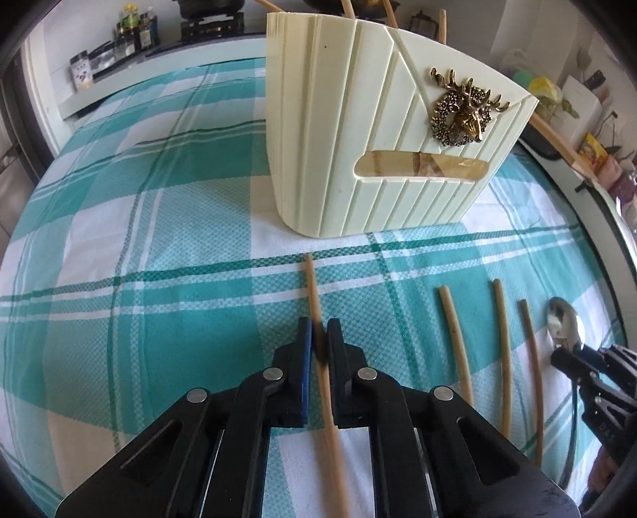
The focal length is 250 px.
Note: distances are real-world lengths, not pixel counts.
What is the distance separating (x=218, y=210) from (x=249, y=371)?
107 mm

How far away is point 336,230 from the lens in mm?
146

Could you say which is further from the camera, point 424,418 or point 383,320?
point 383,320

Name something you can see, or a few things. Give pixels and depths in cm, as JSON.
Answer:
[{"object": "wooden chopstick", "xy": [314, 290], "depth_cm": 13.3}, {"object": "cream ribbed utensil holder", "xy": [358, 132], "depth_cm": 9.0}]

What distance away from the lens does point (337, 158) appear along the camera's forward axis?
101mm

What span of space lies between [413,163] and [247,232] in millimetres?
106

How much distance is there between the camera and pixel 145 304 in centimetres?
11.8

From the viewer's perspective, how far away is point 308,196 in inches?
4.86

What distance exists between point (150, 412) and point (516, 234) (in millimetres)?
318

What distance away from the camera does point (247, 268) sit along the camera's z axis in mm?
137

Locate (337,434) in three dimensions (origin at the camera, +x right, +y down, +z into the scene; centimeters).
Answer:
(1.0, 8.1, 9.6)

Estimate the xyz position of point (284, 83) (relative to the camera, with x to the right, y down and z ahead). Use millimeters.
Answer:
(-14, -76, 83)

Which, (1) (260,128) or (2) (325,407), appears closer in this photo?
(2) (325,407)

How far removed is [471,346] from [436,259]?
0.06m

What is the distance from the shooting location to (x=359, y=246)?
0.500 feet

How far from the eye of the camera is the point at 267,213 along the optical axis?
6.27 inches

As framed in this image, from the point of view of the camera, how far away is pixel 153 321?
11.4 centimetres

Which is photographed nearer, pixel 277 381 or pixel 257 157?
pixel 277 381
